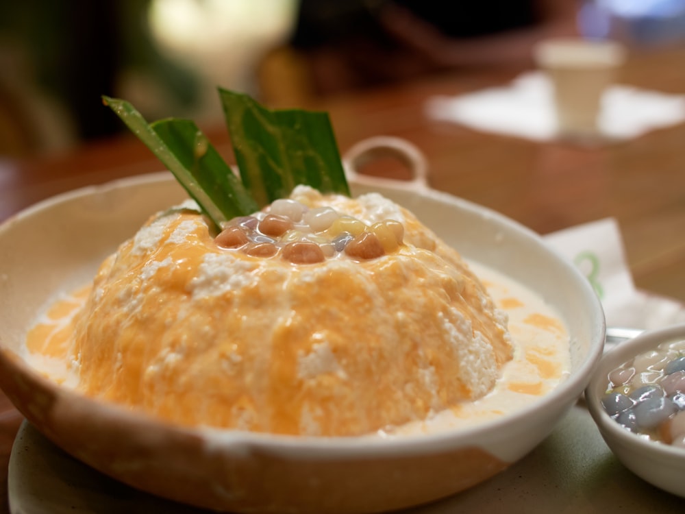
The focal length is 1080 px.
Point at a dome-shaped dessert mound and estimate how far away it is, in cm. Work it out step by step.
Position in the image: (290, 320)
Edges: (75, 320), (503, 320)
Size in the image = 503 - 75 = 428 px
Physical size ≈ 15.2 cm
Distance = focal length × physical size / size in the image = 1080 × 15.2 / 428 = 38.4 cm
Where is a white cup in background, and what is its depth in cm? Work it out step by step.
Position in the image: (579, 80)
Edges: (579, 38), (579, 139)
Size in the image = 139 - 38 = 101 px
Physical size ≈ 7.6 cm
Distance = focal length × physical size / size in the image = 1080 × 7.6 / 101 = 81.3 cm
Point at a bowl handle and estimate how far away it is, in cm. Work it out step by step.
Position in the image: (386, 151)
Edges: (344, 155), (427, 168)
Size in the image = √((427 - 344)² + (168 - 155)²) = 84 px
Physical size ≈ 4.4 cm
Distance = focal length × physical size / size in the image = 1080 × 4.4 / 84 = 56.6 cm
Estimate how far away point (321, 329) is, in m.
0.374
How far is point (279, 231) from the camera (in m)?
0.412
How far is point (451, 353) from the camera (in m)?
0.391
